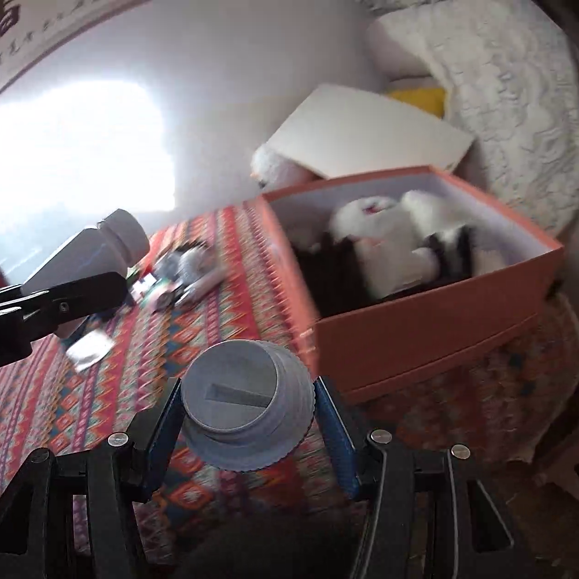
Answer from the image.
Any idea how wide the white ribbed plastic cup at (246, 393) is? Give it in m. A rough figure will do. 0.05m
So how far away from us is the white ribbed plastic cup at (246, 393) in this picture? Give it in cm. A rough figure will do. 10cm
